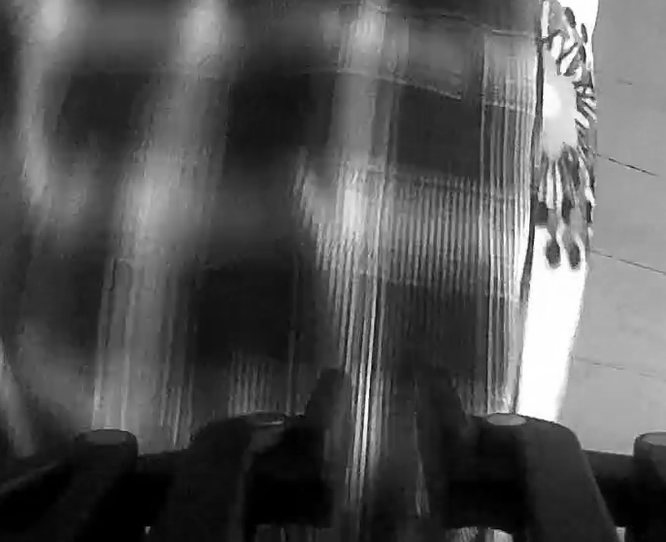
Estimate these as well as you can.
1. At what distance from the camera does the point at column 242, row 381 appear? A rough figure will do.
About 196 mm from the camera.
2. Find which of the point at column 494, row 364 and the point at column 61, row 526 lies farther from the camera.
That would be the point at column 494, row 364.
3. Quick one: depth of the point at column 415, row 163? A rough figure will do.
The depth is 225 mm.
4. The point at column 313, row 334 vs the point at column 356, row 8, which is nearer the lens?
The point at column 313, row 334.
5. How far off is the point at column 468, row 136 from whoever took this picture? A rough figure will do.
The point at column 468, row 136 sits about 233 mm away.
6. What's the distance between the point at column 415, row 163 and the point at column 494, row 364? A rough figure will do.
Approximately 67 mm.
